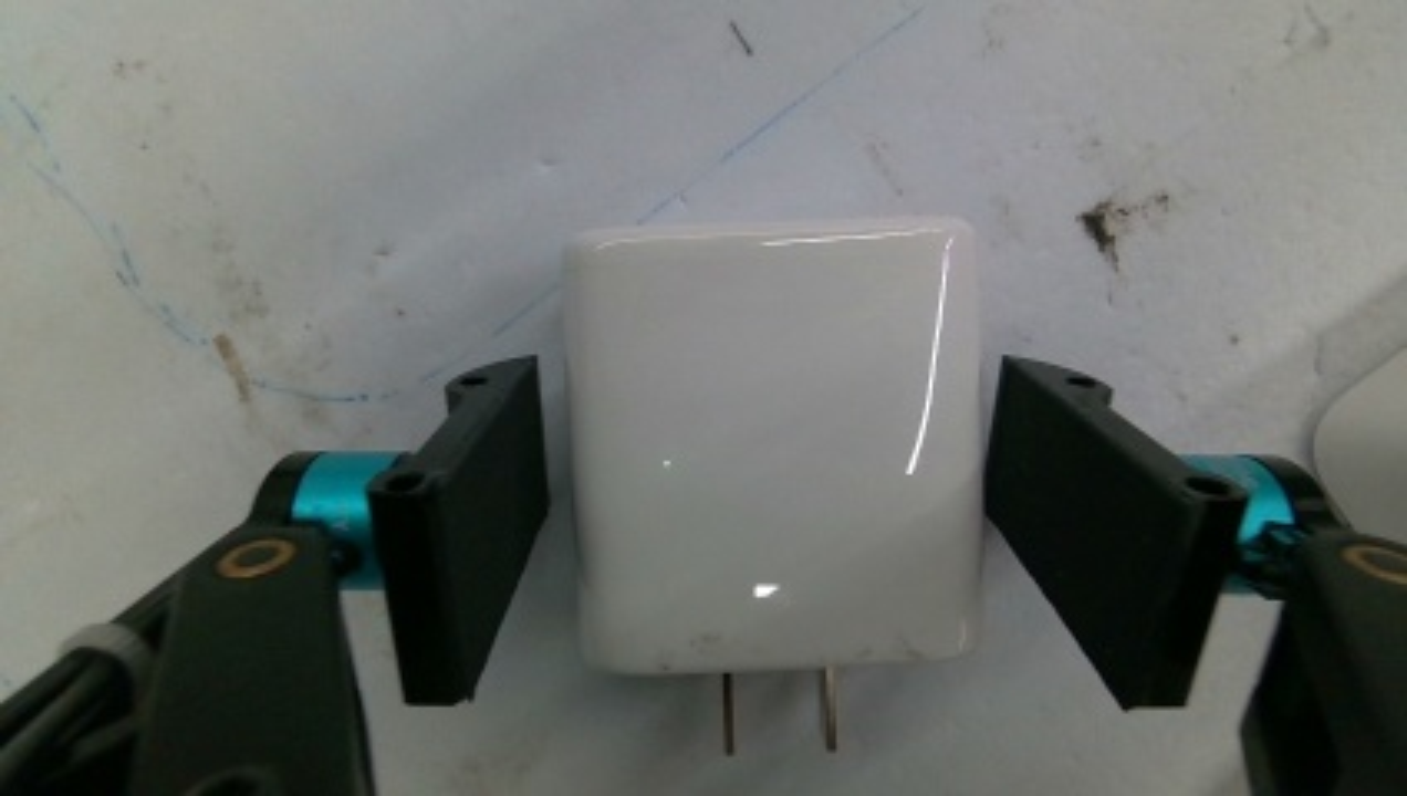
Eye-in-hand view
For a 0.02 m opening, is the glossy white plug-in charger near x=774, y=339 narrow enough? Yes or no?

no

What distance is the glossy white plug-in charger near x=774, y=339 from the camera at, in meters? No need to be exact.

0.08 m

